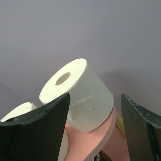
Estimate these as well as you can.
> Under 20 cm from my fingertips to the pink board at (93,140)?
yes
